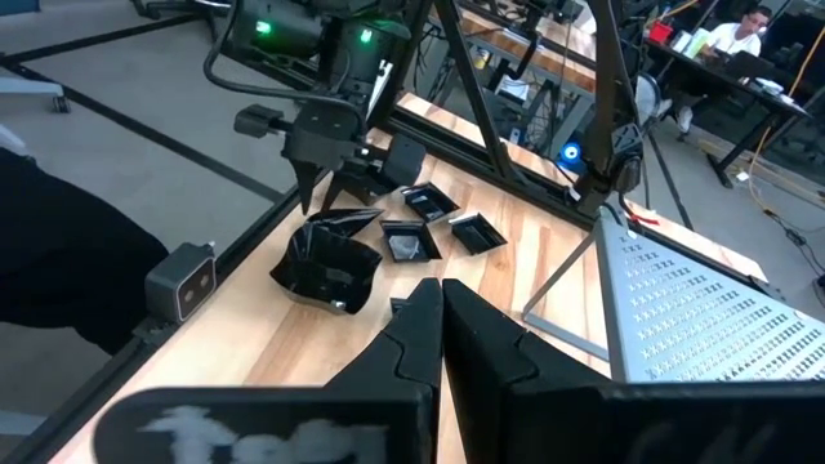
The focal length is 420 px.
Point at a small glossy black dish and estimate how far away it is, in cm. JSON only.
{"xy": [410, 244], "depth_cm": 49.2}
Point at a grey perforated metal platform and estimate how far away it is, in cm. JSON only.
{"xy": [698, 328], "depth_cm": 30.9}
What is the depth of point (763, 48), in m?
3.852
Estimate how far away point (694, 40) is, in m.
3.608
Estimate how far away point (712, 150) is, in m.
4.263
